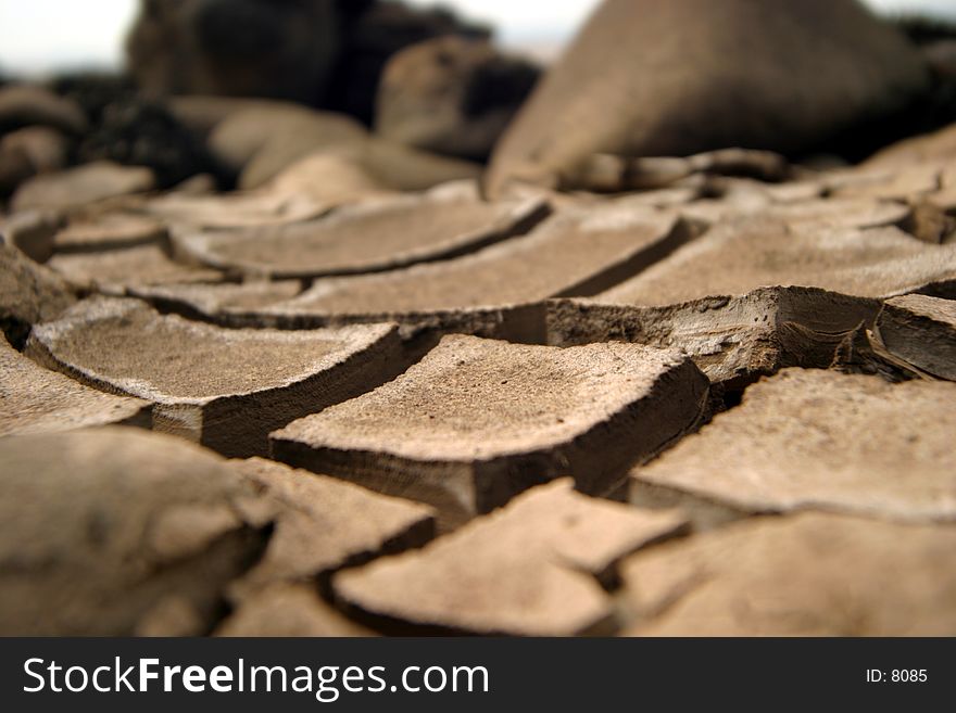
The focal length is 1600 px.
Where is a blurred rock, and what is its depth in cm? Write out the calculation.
Pixel: (302, 138)
Opposite edges: (176, 114), (476, 175)
Apparent size = √((476 - 176)² + (175 - 114)²) = 306 px
True size ≈ 21.0 cm
Depth = focal length × true size / apparent size = 1600 × 21.0 / 306 = 109.8 cm
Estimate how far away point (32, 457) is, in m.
0.47
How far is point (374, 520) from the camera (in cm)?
48.0
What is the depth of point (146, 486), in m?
0.46
